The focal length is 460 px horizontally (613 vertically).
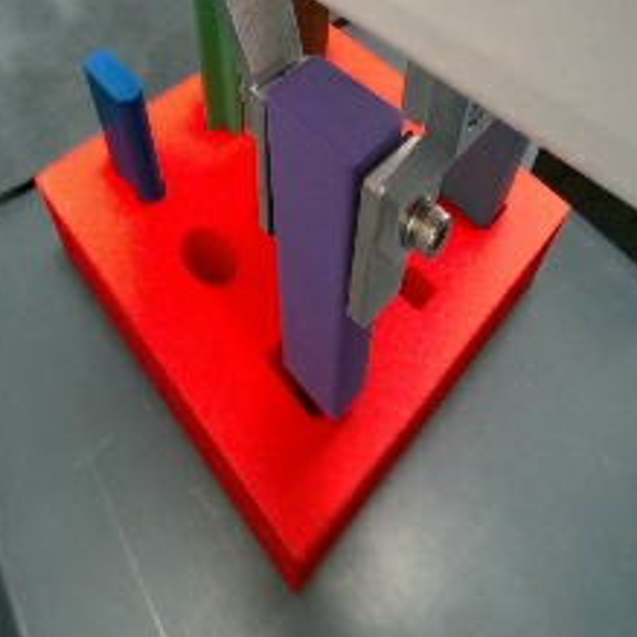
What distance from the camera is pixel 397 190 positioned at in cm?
11.0

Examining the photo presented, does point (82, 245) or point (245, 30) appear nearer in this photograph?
point (245, 30)

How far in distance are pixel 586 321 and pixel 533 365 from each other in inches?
2.03

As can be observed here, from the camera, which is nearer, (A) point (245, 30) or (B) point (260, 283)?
(A) point (245, 30)

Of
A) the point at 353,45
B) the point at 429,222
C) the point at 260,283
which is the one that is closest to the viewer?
the point at 429,222

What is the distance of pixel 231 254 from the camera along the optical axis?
25.6 cm

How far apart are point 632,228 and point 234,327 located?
11.26 inches

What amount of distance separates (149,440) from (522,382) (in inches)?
8.75

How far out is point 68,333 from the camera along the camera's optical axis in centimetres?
27.4

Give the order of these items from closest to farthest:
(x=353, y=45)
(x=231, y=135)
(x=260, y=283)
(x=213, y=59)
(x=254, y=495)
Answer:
1. (x=254, y=495)
2. (x=260, y=283)
3. (x=213, y=59)
4. (x=231, y=135)
5. (x=353, y=45)

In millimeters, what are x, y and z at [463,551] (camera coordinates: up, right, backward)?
(-90, 75, -233)

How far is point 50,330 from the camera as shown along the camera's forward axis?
274mm

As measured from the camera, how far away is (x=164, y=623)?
0.206 m

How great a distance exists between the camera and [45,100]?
32.7 centimetres

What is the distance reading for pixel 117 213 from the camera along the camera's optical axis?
0.839ft

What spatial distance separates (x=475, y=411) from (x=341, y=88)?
0.628ft

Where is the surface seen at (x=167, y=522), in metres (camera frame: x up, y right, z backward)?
(-0.079, -0.078, -0.228)

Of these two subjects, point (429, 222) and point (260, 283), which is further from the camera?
point (260, 283)

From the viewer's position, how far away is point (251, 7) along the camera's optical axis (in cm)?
11.8

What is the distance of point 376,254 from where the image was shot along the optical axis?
123 millimetres

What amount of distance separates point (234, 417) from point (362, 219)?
112 millimetres

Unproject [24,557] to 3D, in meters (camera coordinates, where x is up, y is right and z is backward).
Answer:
(-0.089, -0.146, -0.214)

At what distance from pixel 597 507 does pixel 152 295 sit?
253 mm
